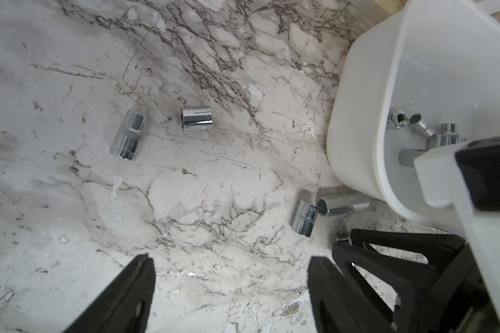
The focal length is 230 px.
[request] Which way and how far, on each of its three axes, should the hand travel to reach the white storage box at (416, 66)?
[reply] right 198 millimetres, then up 37 millimetres, then forward 188 millimetres
